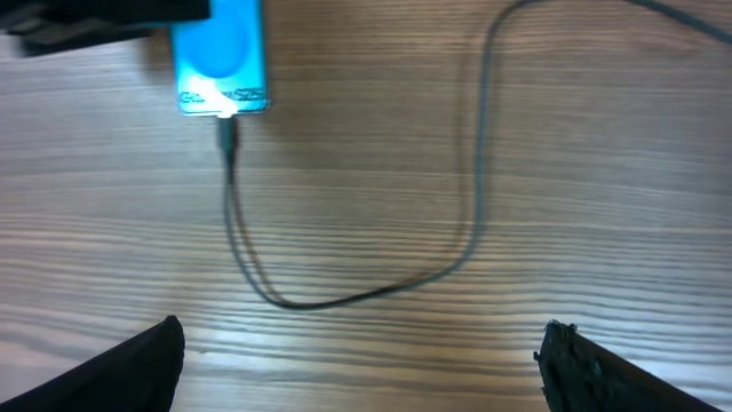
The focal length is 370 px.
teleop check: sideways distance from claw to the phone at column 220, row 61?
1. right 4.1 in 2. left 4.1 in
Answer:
2
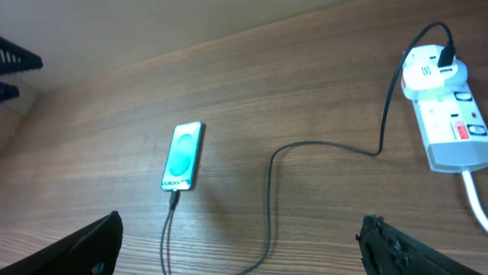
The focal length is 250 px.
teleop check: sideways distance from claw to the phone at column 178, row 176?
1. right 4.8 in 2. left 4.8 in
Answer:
2
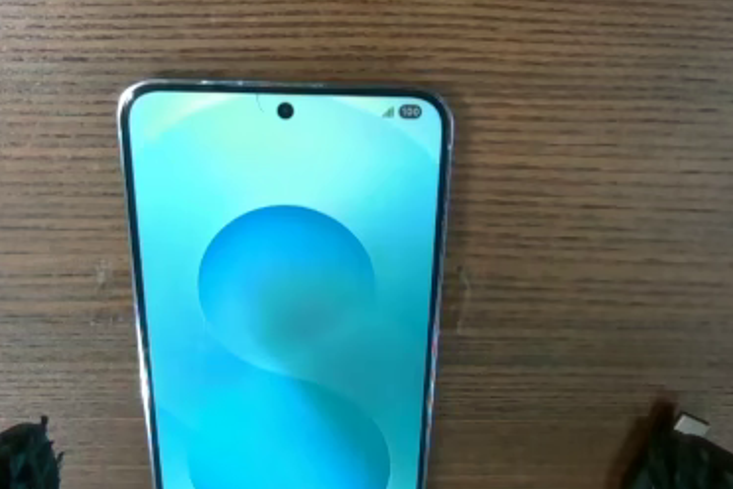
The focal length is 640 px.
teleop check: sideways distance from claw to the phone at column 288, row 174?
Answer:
left 0.6 in
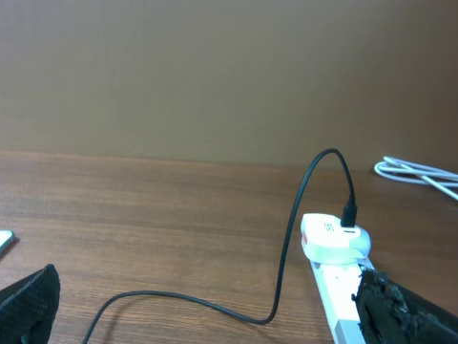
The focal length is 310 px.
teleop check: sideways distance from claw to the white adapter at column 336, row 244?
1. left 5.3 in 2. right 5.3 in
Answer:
2
